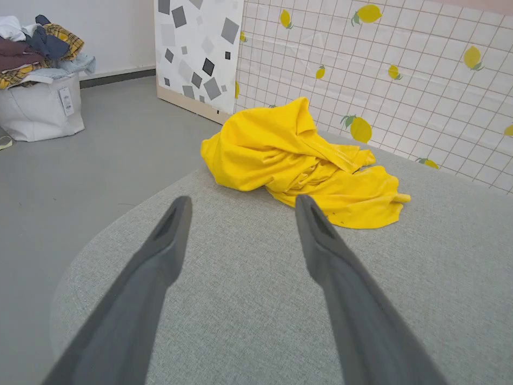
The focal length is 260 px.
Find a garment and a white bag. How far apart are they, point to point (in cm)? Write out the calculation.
Garment: at (268, 152), depth: about 30.1 cm
White bag: at (26, 110), depth: about 98.6 cm
Difference in the image plane: about 87.4 cm
Depth difference = 98.6 - 30.1 = 68.5 cm
Straight-line distance = sqrt(difference in the image plane^2 + depth difference^2) = sqrt(87.4^2 + 68.5^2) = 111.0 cm
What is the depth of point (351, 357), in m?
0.06
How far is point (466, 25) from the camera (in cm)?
67.7
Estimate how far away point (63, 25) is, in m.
1.35
